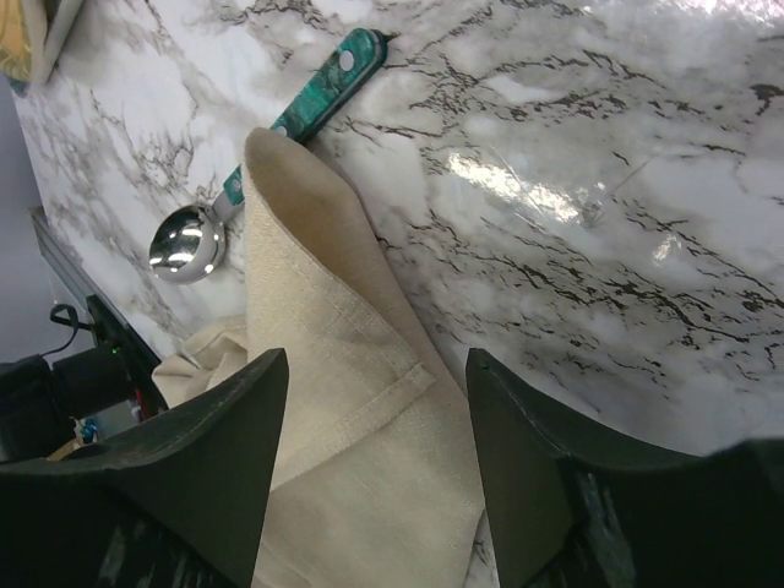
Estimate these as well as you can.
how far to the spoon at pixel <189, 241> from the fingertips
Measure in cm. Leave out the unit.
16.2

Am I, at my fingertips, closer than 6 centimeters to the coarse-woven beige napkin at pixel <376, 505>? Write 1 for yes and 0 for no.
0

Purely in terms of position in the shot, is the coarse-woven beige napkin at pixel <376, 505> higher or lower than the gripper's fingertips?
lower

